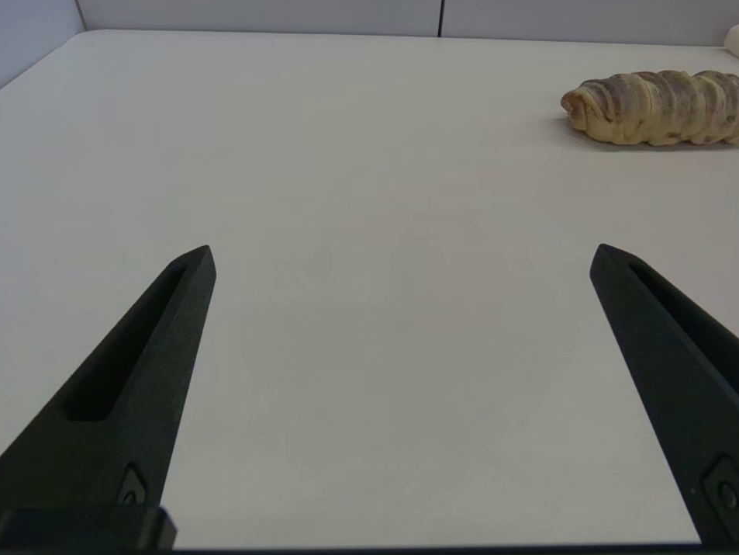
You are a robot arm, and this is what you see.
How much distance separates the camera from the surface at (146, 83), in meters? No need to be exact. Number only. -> 0.51
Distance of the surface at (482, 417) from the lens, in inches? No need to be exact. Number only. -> 9
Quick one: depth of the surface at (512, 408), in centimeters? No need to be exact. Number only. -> 24
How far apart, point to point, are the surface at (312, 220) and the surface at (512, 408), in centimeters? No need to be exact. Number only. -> 18
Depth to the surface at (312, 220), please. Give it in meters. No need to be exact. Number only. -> 0.35
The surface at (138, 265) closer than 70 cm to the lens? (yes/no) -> yes
